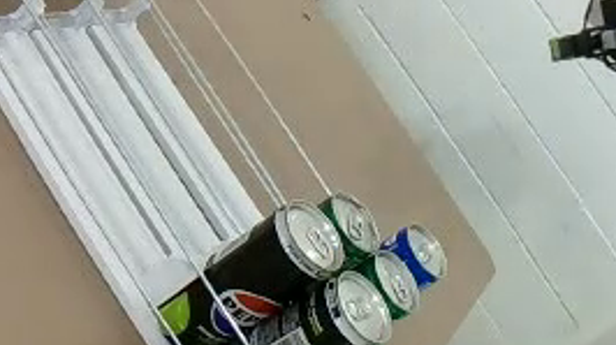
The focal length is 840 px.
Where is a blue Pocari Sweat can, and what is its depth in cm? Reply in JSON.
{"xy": [420, 251], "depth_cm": 67.0}
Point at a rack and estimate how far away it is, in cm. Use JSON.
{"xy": [130, 165], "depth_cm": 67.0}
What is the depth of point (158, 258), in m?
0.632
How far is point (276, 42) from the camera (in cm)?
103.4
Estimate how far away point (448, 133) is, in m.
2.186
